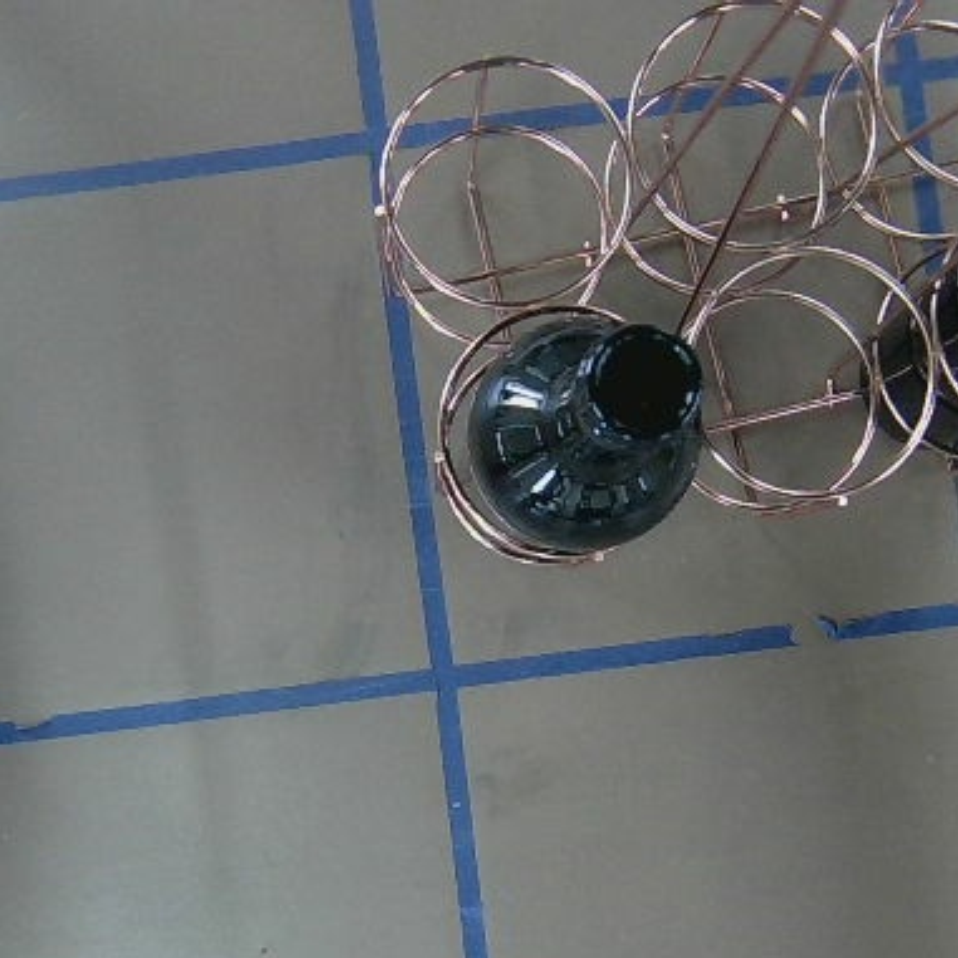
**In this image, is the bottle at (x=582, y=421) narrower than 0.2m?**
Yes.

